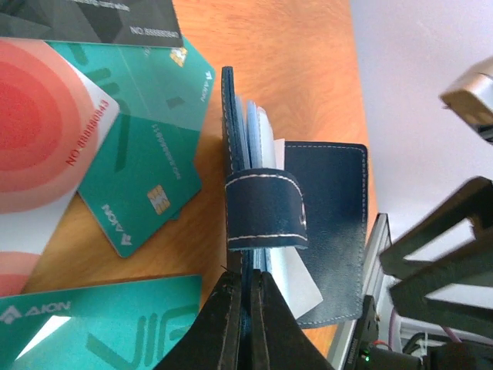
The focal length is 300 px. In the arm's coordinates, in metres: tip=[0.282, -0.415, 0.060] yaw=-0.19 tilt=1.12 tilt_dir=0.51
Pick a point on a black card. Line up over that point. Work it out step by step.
Black card: pixel (122, 22)
Spot straight below the gripper: (146, 276)
Gap right in the picture ≈ -0.023 m
Gap up in the picture ≈ 0.098 m
Picture right, in the arm's axes = (cos(yaw), sin(yaw)) = (cos(-0.19), sin(-0.19)) = (0.982, -0.189)
Picture up, in the arm's axes = (-sin(yaw), cos(yaw)) = (0.189, 0.982)
Move = gap right × picture right + gap up × picture up = -0.023 × (0.982, -0.189) + 0.098 × (0.189, 0.982) = (-0.004, 0.101) m
Target = tip + move = (0.282, -0.415) + (-0.004, 0.101) = (0.278, -0.314) m
Length of the move = √((-0.004)² + 0.101²) = 0.101 m
Lined up before moving (within 0.02 m)? 0.101 ≥ 0.02, so no
